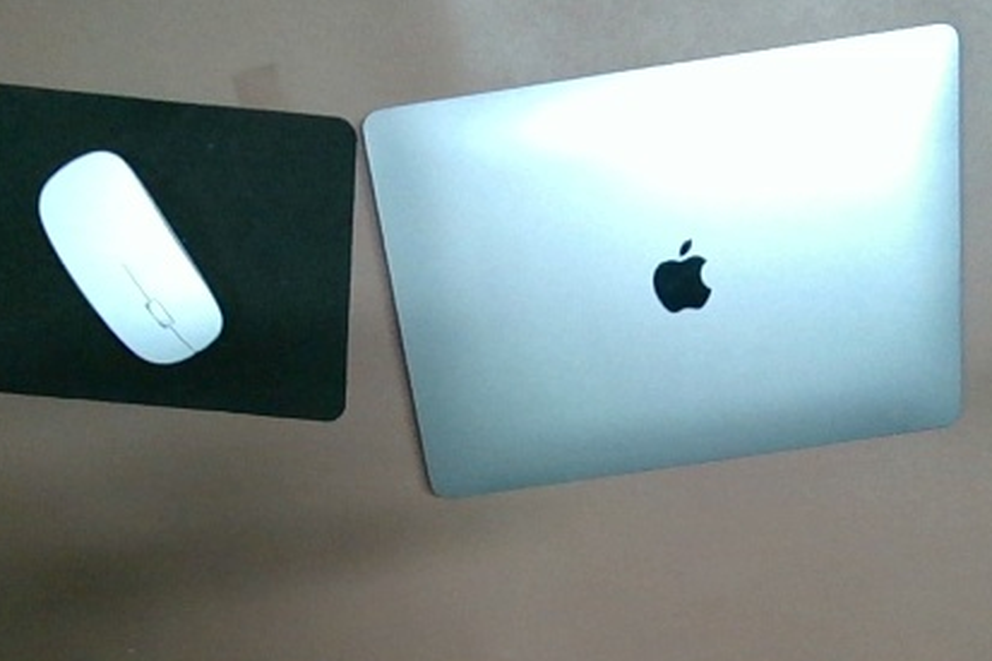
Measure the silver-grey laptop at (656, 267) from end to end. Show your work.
True size ≈ 30.1 cm
Edges: (398, 307), (958, 222)
Size in pixels = √((958 - 398)² + (307 - 222)²) = 566 px
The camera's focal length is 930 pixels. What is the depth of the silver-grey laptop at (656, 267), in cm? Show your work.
Depth = focal length · true size / size in pixels = 930 · 30.1 / 566 = 49.5 cm
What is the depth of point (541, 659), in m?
0.570
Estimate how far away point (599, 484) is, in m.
0.537
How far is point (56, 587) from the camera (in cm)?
55.1
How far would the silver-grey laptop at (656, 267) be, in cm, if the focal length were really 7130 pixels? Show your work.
Depth = focal length · true size / size in pixels = 7130 · 30.1 / 566 = 379.2 cm
